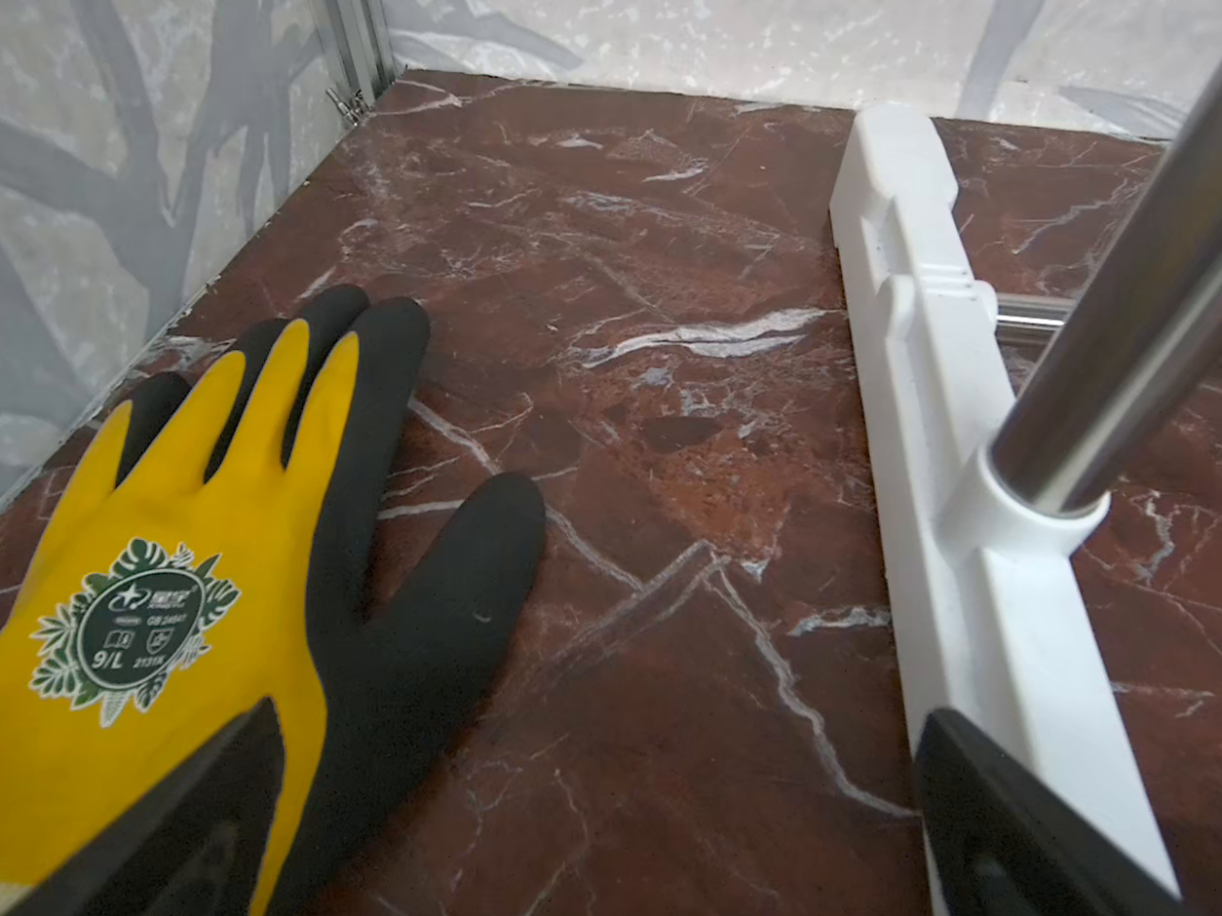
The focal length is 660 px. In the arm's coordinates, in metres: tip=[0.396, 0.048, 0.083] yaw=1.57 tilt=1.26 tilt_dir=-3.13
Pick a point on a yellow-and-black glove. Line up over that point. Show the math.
Yellow-and-black glove: pixel (187, 617)
Going straight down, the gripper lands at: (602, 862)
Error right in the image: about -0.098 m
Error up in the image: about 0.040 m
Image right, in the arm's axes = (cos(yaw), sin(yaw)) = (cos(1.57), sin(1.57)) = (0.001, 1.000)
Image up, in the arm's axes = (-sin(yaw), cos(yaw)) = (-1.000, 0.001)
Move = error right * image right + error up * image up = -0.098 * (0.001, 1.000) + 0.040 * (-1.000, 0.001) = (-0.040, -0.098) m
Goal = tip + move = (0.396, 0.048) + (-0.040, -0.098) = (0.356, -0.050) m
Length of the move = sqrt((-0.040)^2 + (-0.098)^2) = 0.106 m
Lined up before the move (within 0.02 m)? 0.106 >= 0.02, so no
